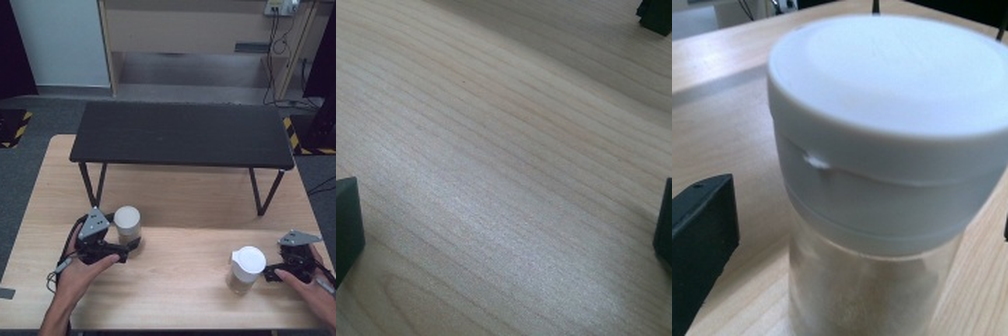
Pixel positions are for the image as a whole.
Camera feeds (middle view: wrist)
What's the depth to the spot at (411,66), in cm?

Its depth is about 13.6 cm.

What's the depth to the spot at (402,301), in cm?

Its depth is about 9.1 cm.

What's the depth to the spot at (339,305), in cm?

Its depth is about 8.9 cm.

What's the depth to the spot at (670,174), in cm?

Its depth is about 11.7 cm.

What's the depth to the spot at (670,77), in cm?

Its depth is about 14.1 cm.

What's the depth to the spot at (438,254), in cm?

Its depth is about 9.8 cm.

